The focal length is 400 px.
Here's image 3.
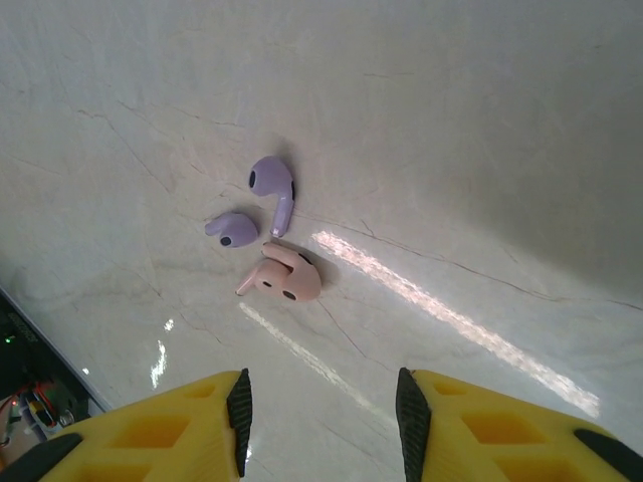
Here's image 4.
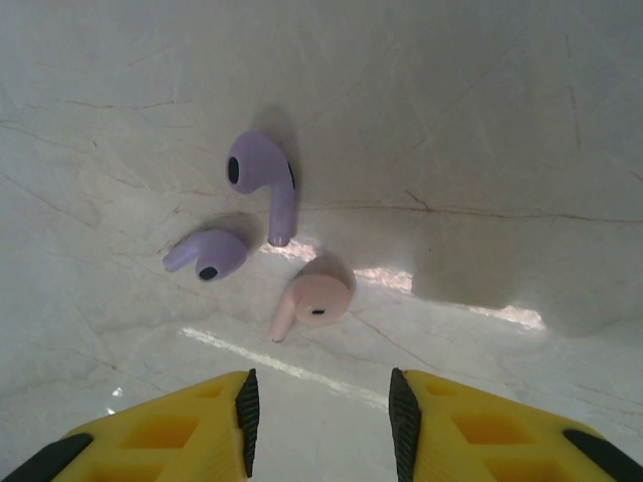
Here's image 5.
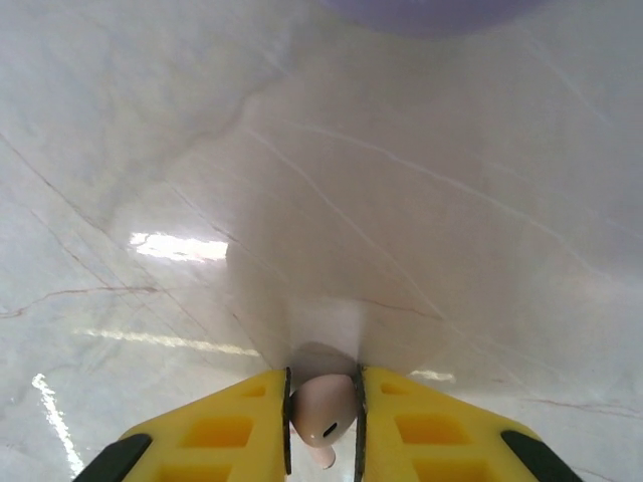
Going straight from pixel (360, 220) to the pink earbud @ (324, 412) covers 4 centimetres.
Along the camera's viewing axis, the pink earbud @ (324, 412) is 8 centimetres out.
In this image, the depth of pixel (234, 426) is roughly 7 centimetres.
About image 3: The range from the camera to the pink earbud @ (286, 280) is 16 centimetres.
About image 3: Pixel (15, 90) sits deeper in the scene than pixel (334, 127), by 12 centimetres.
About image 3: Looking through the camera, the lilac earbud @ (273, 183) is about 15 centimetres away.
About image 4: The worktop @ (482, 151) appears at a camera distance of 9 centimetres.
